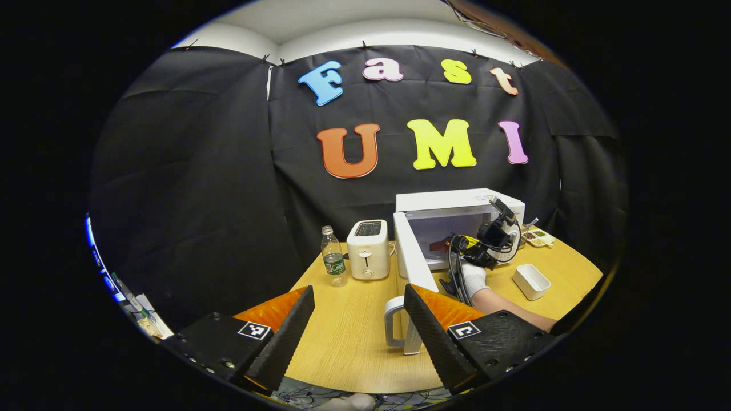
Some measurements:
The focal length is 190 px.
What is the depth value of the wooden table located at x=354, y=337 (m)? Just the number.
0.306
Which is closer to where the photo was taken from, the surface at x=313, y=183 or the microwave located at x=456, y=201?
microwave located at x=456, y=201
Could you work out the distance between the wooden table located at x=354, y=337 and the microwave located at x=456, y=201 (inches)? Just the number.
19.7
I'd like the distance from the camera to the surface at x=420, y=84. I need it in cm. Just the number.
73.1
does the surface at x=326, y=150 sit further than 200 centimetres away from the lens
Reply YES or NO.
NO
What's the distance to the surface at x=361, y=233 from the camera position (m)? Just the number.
0.561
